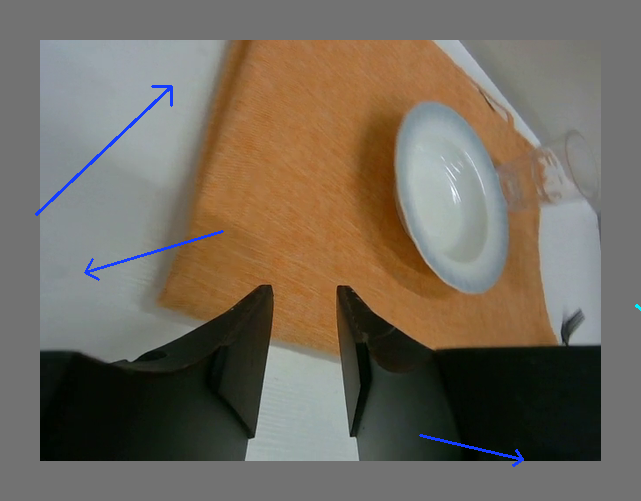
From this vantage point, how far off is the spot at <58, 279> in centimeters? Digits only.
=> 16.1
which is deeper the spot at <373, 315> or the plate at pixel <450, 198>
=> plate at pixel <450, 198>
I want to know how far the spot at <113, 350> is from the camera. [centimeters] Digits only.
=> 16.9
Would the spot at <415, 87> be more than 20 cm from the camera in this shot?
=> yes
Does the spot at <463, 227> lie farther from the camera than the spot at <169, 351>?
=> yes
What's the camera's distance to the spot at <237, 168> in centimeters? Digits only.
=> 20.2
